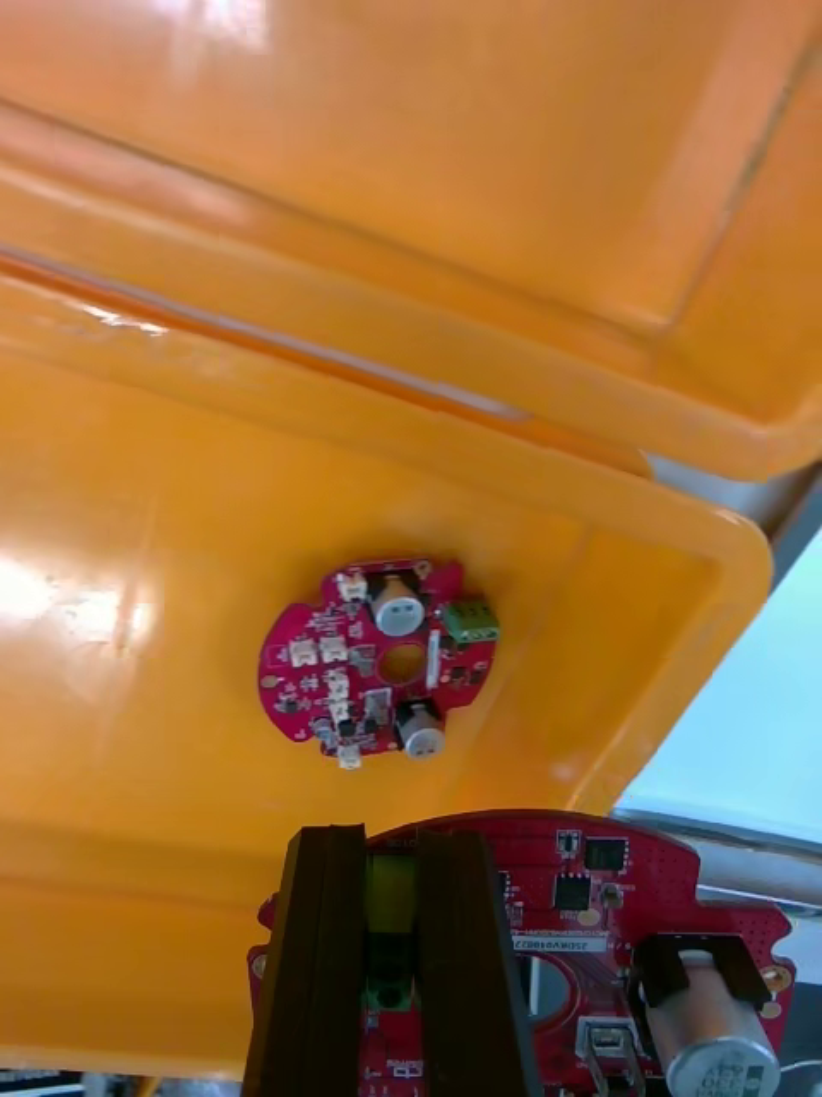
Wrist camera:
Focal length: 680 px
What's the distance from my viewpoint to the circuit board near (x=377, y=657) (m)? The circuit board near (x=377, y=657) sits about 0.248 meters away.
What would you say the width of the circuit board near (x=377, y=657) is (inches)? Best guess: 3.6 inches.
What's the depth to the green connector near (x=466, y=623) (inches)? 9.4 inches from the camera.
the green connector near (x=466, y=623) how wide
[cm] Looks like 1.8 centimeters.
